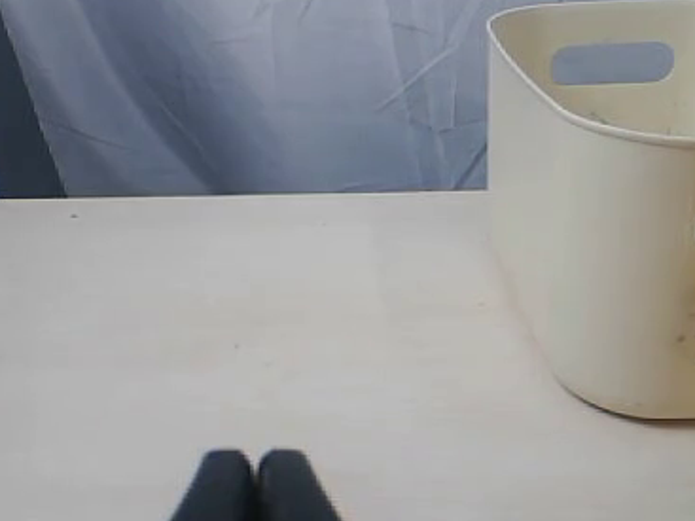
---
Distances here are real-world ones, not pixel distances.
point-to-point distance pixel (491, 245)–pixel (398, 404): 183 millimetres
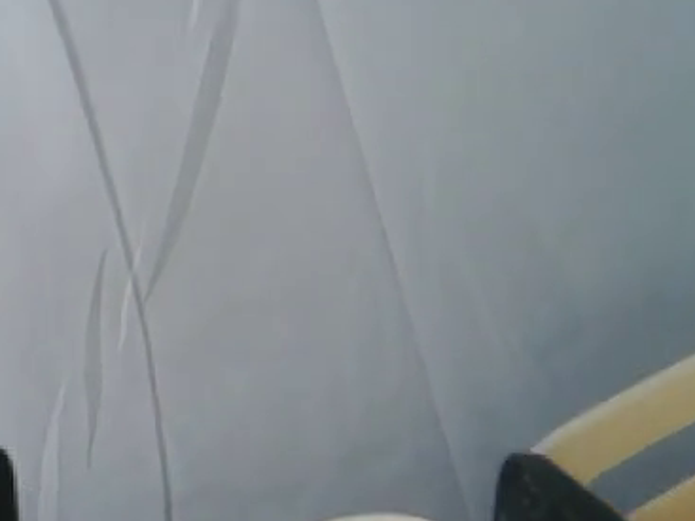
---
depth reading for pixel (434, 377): 584 millimetres
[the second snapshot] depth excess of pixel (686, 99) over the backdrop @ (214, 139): 120 millimetres
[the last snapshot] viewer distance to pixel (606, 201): 592 millimetres
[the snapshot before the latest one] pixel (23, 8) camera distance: 890 millimetres
